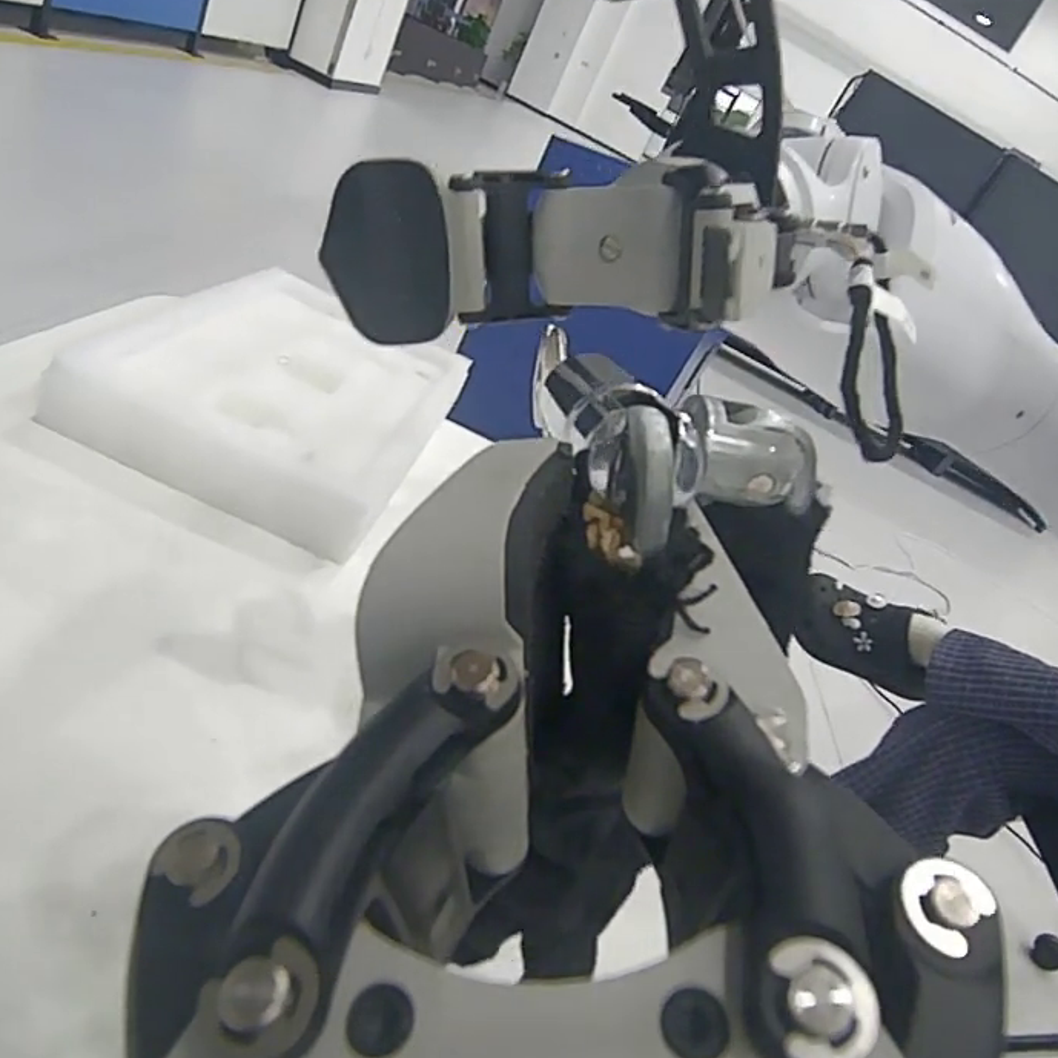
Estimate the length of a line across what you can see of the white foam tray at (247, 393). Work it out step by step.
True size ≈ 20.4 cm
Edges: (123, 329), (410, 467)
Apparent size = √((410 − 123)² + (467 − 329)²) = 318 px
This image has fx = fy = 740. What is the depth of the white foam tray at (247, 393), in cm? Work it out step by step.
Depth = focal length × true size / apparent size = 740 × 20.4 / 318 = 47.5 cm
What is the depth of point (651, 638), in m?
0.103
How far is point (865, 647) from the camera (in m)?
0.986
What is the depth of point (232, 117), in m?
3.847
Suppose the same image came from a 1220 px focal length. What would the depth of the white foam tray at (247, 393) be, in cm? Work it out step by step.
Depth = focal length × true size / apparent size = 1220 × 20.4 / 318 = 78.3 cm
